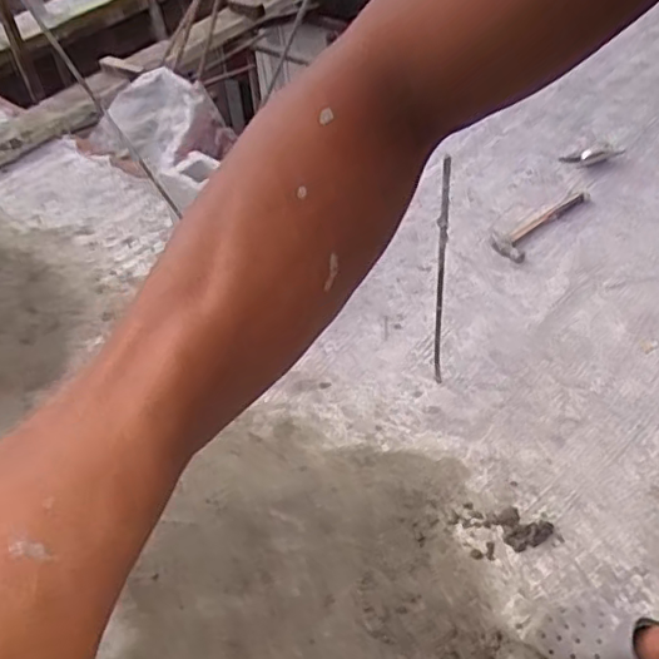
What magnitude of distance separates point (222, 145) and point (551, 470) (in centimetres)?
129.6

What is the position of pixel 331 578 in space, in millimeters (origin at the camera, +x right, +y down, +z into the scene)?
(3, 406, 1155)

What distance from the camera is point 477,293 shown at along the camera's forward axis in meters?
1.543

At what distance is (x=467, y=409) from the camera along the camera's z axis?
1358mm

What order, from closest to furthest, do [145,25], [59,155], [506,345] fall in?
[506,345] < [59,155] < [145,25]

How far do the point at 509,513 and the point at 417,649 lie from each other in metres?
0.280

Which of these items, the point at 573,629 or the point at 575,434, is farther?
the point at 575,434

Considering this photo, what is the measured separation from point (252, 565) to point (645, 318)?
3.086 feet

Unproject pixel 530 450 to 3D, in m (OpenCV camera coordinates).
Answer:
(0.364, 0.219, 1.278)

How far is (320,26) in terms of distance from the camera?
7.534ft

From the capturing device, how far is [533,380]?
1.382 m

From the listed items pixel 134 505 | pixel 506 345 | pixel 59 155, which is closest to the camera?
pixel 134 505

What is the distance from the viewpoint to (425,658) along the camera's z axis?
1057mm

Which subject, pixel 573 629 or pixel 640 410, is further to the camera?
pixel 640 410

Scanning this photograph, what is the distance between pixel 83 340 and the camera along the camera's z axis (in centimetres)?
151.4

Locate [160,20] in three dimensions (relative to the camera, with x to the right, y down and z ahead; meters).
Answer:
(-0.624, -1.144, 2.618)

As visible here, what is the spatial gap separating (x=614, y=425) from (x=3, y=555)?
128.5 cm

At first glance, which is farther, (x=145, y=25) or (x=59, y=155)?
(x=145, y=25)

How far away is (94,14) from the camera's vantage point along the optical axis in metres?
2.329

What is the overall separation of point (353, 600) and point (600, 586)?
0.391 meters

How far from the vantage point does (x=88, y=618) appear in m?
0.199

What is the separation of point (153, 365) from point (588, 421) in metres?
1.217

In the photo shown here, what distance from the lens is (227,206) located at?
28.1 centimetres
